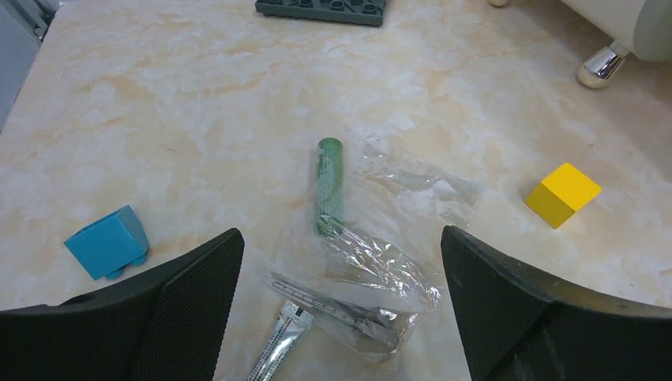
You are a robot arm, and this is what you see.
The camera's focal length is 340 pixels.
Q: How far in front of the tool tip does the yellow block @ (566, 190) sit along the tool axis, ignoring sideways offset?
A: approximately 46 mm
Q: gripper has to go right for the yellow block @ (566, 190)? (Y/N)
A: Y
